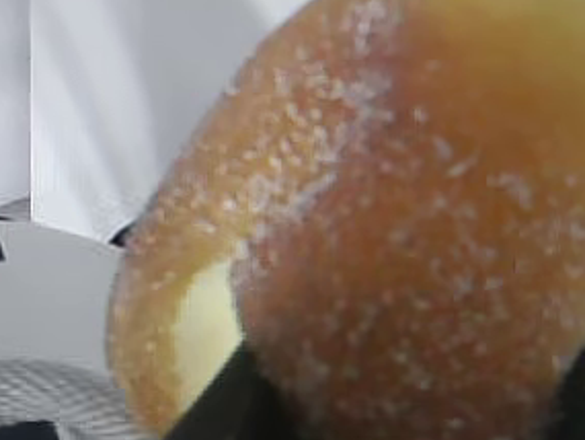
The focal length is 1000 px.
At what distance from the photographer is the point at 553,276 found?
0.092 m

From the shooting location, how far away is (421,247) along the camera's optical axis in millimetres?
93

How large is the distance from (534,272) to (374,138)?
0.065ft

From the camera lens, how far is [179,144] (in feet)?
1.427

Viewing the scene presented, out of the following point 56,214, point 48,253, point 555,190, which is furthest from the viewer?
point 56,214

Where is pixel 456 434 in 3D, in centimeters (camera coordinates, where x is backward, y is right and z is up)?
(-9.7, 1.6, -2.1)

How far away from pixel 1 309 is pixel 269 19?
10.7 centimetres

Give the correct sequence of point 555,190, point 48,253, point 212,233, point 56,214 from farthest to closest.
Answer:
point 56,214, point 48,253, point 212,233, point 555,190

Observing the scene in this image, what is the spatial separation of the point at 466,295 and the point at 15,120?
27.86 inches

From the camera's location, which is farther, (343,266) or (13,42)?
(13,42)

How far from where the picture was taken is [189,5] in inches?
13.88

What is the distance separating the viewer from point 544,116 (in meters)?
0.092

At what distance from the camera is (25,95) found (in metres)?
0.728

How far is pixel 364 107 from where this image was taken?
0.097 meters

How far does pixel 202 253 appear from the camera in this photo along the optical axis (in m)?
0.114

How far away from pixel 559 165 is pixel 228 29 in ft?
0.818

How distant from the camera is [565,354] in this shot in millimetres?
96

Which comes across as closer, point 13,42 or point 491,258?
point 491,258

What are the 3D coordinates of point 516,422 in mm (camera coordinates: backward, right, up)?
(-97, 22, -20)

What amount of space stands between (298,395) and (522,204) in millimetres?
30

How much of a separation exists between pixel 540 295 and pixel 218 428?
0.032 m

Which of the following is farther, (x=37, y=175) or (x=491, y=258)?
(x=37, y=175)

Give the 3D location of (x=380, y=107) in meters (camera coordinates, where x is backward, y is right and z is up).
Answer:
(-0.096, 0.008, 0.011)
